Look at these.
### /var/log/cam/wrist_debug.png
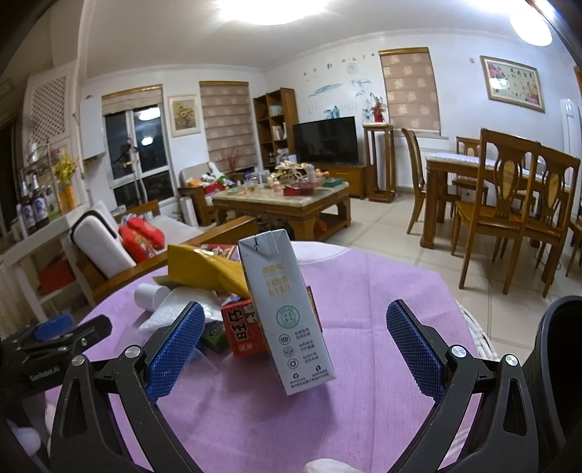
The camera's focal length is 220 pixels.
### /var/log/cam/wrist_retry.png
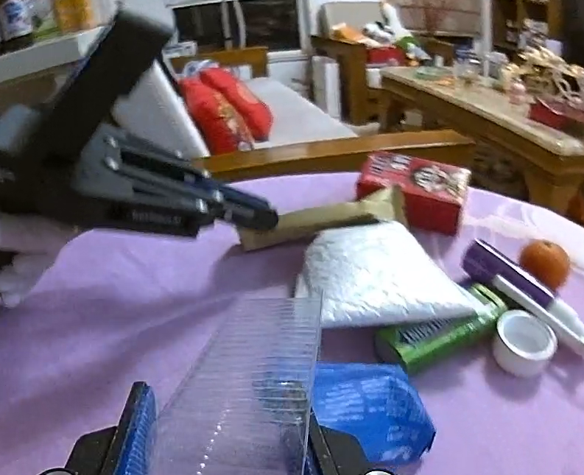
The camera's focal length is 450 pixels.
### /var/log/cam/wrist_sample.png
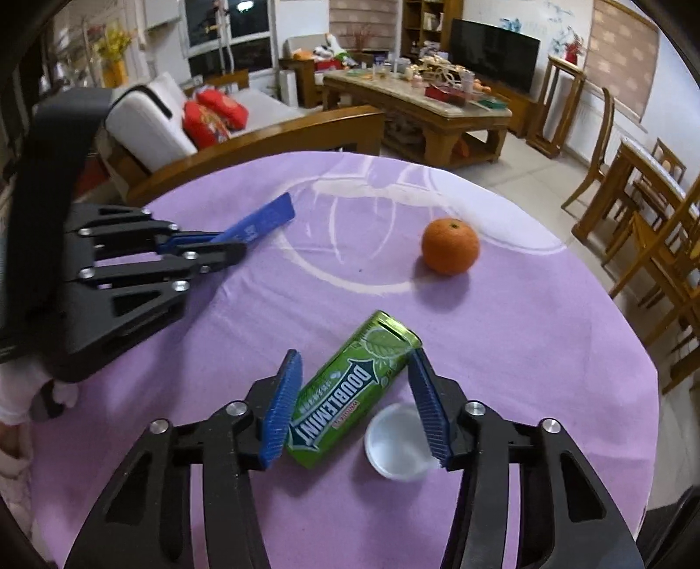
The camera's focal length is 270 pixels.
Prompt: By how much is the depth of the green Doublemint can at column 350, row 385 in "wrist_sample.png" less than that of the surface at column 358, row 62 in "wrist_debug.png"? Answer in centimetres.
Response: 251.5 cm

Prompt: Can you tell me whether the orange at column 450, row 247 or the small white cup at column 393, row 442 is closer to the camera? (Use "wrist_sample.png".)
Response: the small white cup

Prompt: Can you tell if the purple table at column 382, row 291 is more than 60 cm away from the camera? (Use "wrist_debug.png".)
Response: no

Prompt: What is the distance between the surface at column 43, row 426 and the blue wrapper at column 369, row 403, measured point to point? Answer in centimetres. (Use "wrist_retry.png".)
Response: approximately 17.7 cm

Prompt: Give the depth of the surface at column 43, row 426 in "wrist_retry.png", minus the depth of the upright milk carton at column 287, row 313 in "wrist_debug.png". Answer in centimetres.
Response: 6.8 cm

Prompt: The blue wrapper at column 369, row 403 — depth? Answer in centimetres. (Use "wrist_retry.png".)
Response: approximately 19.1 cm

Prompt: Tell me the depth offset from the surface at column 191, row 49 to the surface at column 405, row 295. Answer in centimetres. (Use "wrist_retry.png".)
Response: approximately -291.4 cm

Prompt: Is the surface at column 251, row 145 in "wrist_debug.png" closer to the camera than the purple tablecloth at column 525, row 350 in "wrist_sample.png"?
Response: no

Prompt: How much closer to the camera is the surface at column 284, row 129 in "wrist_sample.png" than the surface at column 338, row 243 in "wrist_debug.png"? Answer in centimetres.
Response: 134.1 cm

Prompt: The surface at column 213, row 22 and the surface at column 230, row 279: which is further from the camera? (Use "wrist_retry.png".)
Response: the surface at column 213, row 22

